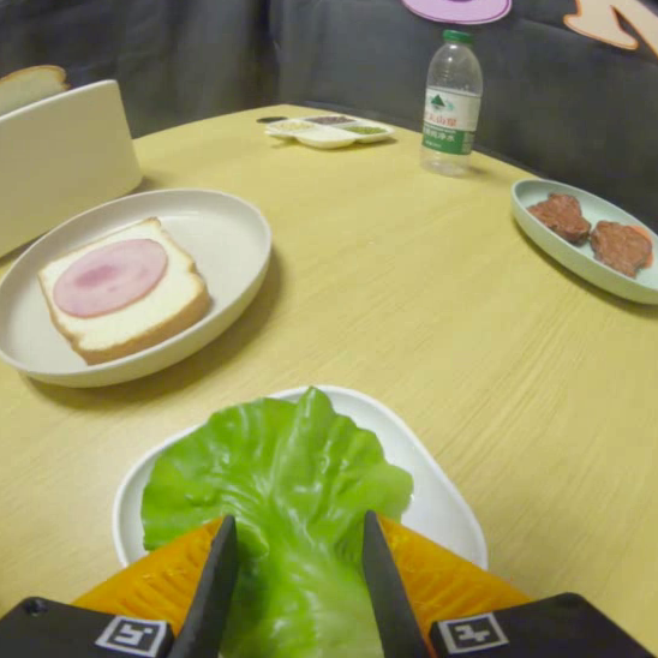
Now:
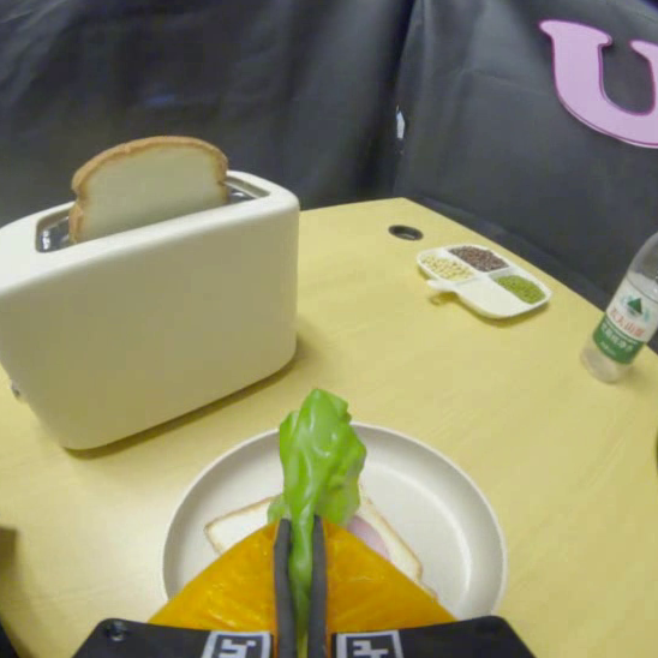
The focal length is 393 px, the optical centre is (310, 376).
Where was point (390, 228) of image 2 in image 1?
[259, 119]
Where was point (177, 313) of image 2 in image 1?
[43, 152]
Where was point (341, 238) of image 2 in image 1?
[212, 131]
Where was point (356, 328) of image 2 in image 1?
[201, 170]
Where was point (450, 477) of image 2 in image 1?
[231, 210]
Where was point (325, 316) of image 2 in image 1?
[180, 169]
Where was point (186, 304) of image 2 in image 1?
[48, 145]
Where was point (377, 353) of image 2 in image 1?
[213, 179]
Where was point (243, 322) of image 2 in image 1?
[89, 155]
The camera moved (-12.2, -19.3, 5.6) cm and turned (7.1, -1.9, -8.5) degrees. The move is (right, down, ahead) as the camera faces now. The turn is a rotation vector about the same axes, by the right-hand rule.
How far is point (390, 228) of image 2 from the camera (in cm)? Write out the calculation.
Match in image 1: (259, 119)
Lens distortion: too large to triangulate
Estimated depth ≈ 56.2 cm
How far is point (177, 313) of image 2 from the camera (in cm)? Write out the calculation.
Match in image 1: (43, 152)
Lens distortion: too large to triangulate
Estimated depth ≈ 21.5 cm
